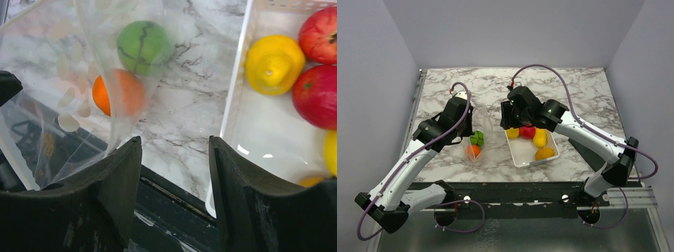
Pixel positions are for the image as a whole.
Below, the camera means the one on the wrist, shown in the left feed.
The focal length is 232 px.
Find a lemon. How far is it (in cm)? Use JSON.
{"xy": [273, 63], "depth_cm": 24.9}
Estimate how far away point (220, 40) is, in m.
0.35
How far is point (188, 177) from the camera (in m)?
0.40
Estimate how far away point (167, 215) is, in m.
0.42
